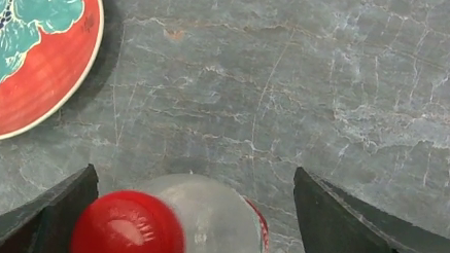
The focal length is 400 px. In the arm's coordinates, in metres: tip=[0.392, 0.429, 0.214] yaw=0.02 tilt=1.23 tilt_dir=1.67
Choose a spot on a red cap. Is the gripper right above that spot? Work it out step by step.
Red cap: pixel (128, 235)
Going straight down, the gripper lands at: (209, 189)
Gap right in the image: about -0.010 m
Gap up in the image: about -0.023 m
Image right, in the arm's axes = (cos(yaw), sin(yaw)) = (cos(0.02), sin(0.02)) = (1.000, 0.020)
Image up, in the arm's axes = (-sin(yaw), cos(yaw)) = (-0.020, 1.000)
Move = gap right * image right + gap up * image up = -0.010 * (1.000, 0.020) + (-0.023) * (-0.020, 1.000) = (-0.010, -0.023) m
Target = tip + move = (0.392, 0.429) + (-0.010, -0.023) = (0.382, 0.406) m
Length of the move = sqrt((-0.010)^2 + (-0.023)^2) = 0.025 m
Lined up (within 0.02 m)? 0.025 >= 0.02, so no
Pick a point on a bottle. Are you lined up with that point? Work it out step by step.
Bottle: pixel (174, 245)
Going straight down, the gripper lands at: (209, 189)
Gap right in the image: about 0.000 m
Gap up in the image: about -0.025 m
Image right, in the arm's axes = (cos(yaw), sin(yaw)) = (cos(0.02), sin(0.02)) = (1.000, 0.020)
Image up, in the arm's axes = (-sin(yaw), cos(yaw)) = (-0.020, 1.000)
Move = gap right * image right + gap up * image up = 0.000 * (1.000, 0.020) + (-0.025) * (-0.020, 1.000) = (0.001, -0.025) m
Target = tip + move = (0.392, 0.429) + (0.001, -0.025) = (0.393, 0.404) m
Length of the move = sqrt(0.001^2 + (-0.025)^2) = 0.025 m
Lined up (within 0.02 m)? 0.025 >= 0.02, so no
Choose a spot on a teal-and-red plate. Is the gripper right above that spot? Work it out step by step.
Teal-and-red plate: pixel (11, 44)
Going straight down, the gripper lands at: (209, 189)
Gap right in the image: about -0.247 m
Gap up in the image: about 0.197 m
Image right, in the arm's axes = (cos(yaw), sin(yaw)) = (cos(0.02), sin(0.02)) = (1.000, 0.020)
Image up, in the arm's axes = (-sin(yaw), cos(yaw)) = (-0.020, 1.000)
Move = gap right * image right + gap up * image up = -0.247 * (1.000, 0.020) + 0.197 * (-0.020, 1.000) = (-0.251, 0.192) m
Target = tip + move = (0.392, 0.429) + (-0.251, 0.192) = (0.141, 0.621) m
Length of the move = sqrt((-0.251)^2 + 0.192^2) = 0.316 m
Lined up (within 0.02 m)? 0.316 >= 0.02, so no
